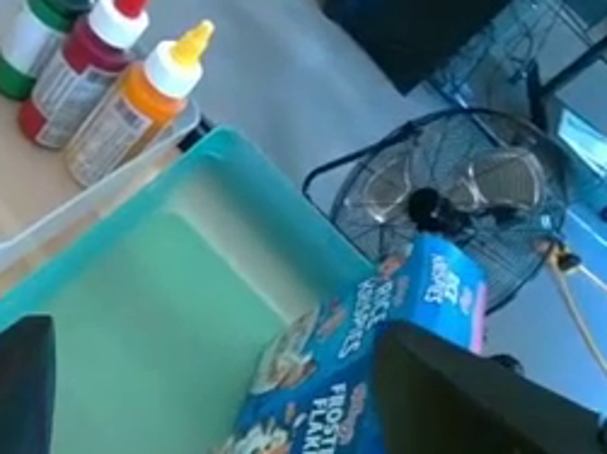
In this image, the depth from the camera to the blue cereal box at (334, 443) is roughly 30.3 cm.
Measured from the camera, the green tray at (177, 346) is 41.8 cm away.
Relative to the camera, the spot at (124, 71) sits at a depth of 39.6 cm.
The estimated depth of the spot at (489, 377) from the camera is 9.0 cm.
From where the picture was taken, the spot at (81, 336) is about 37.7 cm away.
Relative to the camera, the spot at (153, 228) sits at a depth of 45.3 cm.
